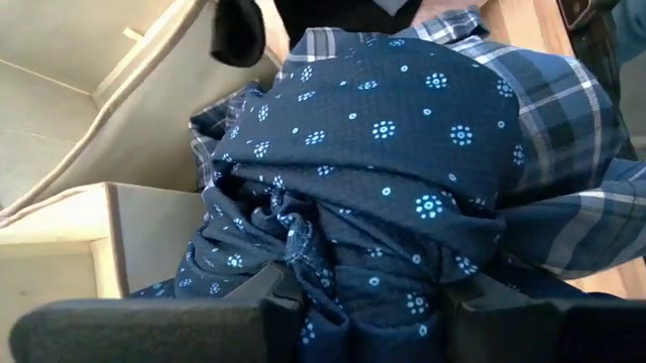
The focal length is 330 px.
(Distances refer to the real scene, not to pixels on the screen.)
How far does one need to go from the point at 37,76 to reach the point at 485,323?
652 millimetres

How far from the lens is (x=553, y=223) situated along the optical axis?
0.358ft

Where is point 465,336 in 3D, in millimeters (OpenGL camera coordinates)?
(27, -30, -63)

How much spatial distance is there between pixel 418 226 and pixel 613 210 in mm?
82

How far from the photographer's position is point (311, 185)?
89 mm

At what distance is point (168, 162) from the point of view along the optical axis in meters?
0.386

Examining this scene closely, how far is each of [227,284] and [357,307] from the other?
0.043 m

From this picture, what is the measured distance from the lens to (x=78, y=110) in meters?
0.499

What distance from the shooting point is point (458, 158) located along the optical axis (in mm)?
84

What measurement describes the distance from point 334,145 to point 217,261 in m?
0.052

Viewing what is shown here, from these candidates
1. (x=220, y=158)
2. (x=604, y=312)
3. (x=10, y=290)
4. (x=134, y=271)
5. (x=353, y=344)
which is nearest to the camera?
(x=604, y=312)

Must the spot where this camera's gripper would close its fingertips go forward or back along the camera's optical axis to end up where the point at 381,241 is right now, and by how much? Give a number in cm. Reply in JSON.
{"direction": "back", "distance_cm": 2.9}

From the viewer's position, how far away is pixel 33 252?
420 millimetres

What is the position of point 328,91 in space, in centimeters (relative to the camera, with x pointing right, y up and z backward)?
(0.1, 2.8, -9.9)

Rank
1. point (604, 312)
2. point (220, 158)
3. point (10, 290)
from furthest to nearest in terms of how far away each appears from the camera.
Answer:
point (10, 290), point (220, 158), point (604, 312)

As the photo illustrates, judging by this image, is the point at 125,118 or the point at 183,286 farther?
the point at 125,118

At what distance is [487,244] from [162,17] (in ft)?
2.099

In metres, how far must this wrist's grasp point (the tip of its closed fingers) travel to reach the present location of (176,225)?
0.266

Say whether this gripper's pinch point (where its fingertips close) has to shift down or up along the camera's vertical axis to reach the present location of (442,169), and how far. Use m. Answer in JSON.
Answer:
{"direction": "up", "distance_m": 0.023}

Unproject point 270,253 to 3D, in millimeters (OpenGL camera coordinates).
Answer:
(-16, -20, -94)

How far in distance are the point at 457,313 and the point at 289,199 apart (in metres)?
0.050

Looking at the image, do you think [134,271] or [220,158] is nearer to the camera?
[220,158]

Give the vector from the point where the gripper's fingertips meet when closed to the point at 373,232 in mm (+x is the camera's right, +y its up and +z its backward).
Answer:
(2, 7, 28)

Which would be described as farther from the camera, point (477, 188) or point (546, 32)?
point (546, 32)

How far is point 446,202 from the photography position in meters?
0.080

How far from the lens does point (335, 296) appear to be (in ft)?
0.265

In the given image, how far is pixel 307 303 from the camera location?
75 millimetres
